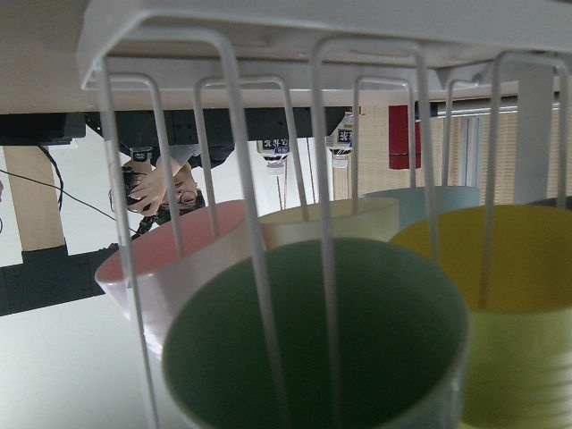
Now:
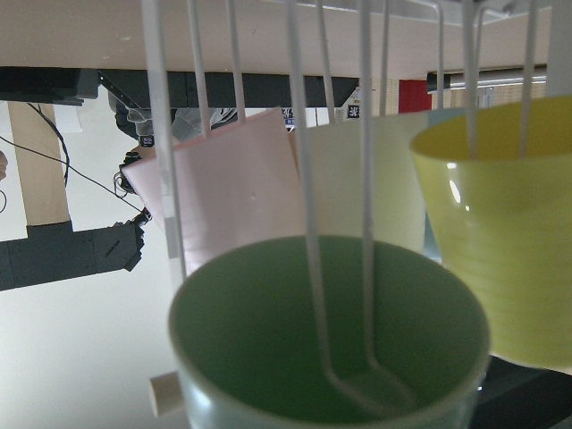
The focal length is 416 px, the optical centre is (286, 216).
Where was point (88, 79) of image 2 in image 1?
[74, 122]
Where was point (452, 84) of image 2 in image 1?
[440, 112]
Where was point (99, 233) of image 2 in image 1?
[95, 256]
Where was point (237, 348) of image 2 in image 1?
out of view
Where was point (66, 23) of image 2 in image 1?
[44, 92]
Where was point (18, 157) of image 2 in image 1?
[12, 185]
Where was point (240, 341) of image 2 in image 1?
out of view
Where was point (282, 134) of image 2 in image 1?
[246, 240]
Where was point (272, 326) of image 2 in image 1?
out of view
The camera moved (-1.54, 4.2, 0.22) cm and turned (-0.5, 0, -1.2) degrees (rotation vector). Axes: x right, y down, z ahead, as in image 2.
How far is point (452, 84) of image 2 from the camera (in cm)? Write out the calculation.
Match in image 1: (440, 112)
Lens distortion: small
Without the rotation = (440, 112) rotated by (0.5, 0, 1.2) degrees = (443, 111)
Parallax in y = 111 - 84 = 27 px
Pixels from centre = 111 - 216 = -105 px
Depth = (focal length × move down - pixels from centre × move ahead) / parallax = (416 × 4.2 - (-105) × 0.22) / 27 = (1747.2 - (-23.1)) / 27 = 1770.3 / 27 = 65.6 cm
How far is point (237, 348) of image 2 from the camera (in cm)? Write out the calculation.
Match in image 1: out of view, so can't triangulate
Depth ≈ 15.3 cm
